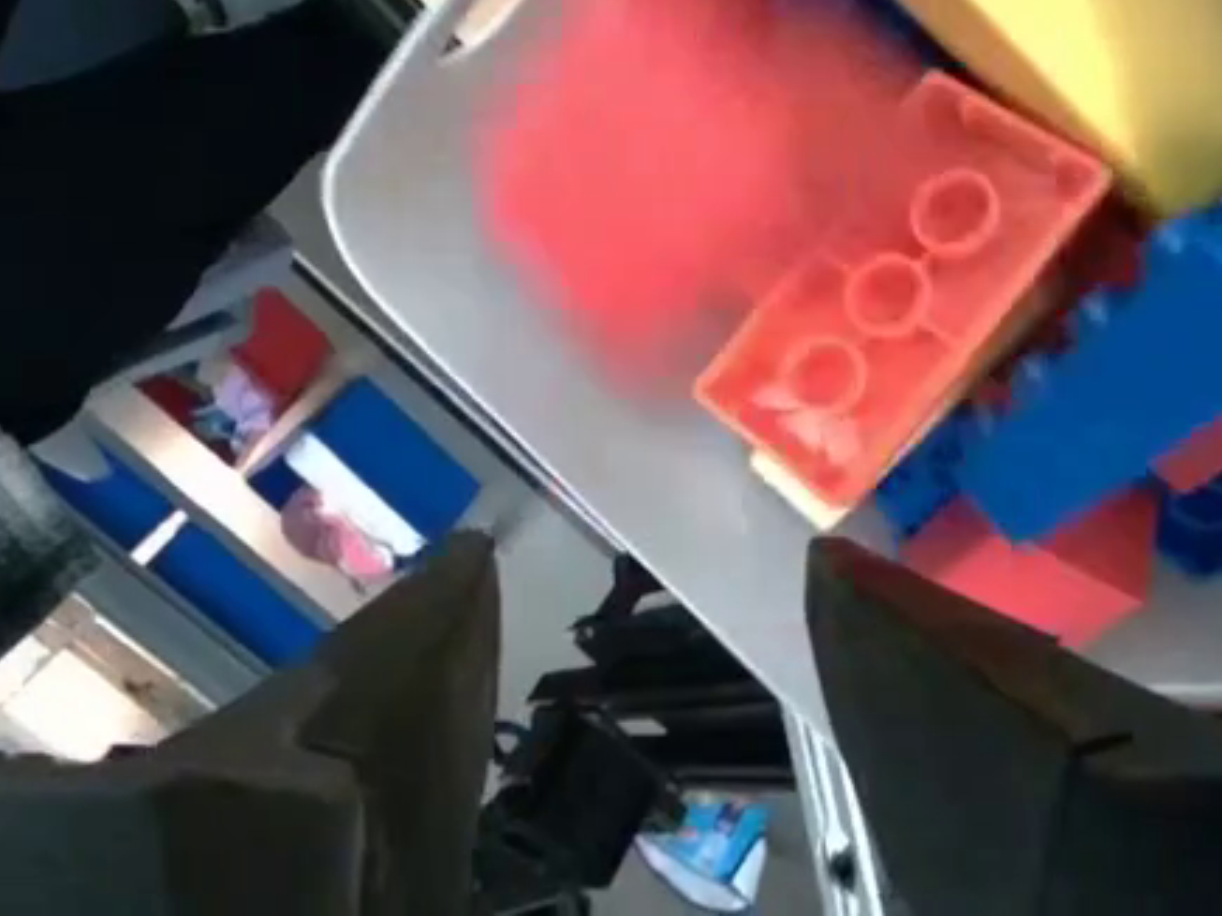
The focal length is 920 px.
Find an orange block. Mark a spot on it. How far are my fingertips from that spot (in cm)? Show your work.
Where the fingertips would meet: pixel (669, 573), depth ≈ 10.9 cm
Orange block: pixel (846, 366), depth ≈ 15.6 cm
Forward = object depth - fingertip depth = 15.6 - 10.9 = 4.7 cm
Right of the fingertips ≈ 3.5 cm
Down from the fingertips ≈ -2.7 cm
Distance = sqrt(forward^2 + right^2 + down^2) = sqrt(4.7^2 + 3.5^2 + (-2.7)^2) = 6.5 cm
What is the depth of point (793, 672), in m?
0.215
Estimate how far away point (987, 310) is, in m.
0.142
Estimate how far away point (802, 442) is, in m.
0.164
